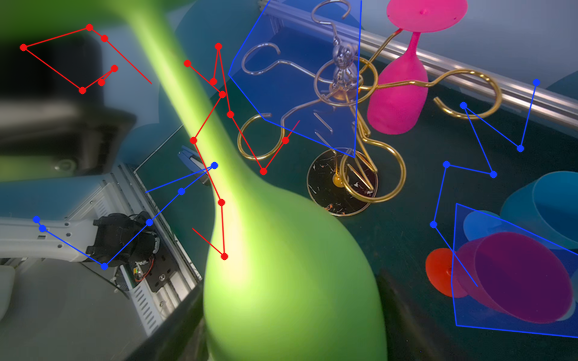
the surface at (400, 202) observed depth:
43 centimetres
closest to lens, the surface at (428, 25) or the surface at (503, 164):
the surface at (428, 25)
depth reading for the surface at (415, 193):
43 centimetres
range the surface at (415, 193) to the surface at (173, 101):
48 centimetres
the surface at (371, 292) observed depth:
8 centimetres
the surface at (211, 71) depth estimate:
69 centimetres
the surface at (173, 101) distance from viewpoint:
6 centimetres
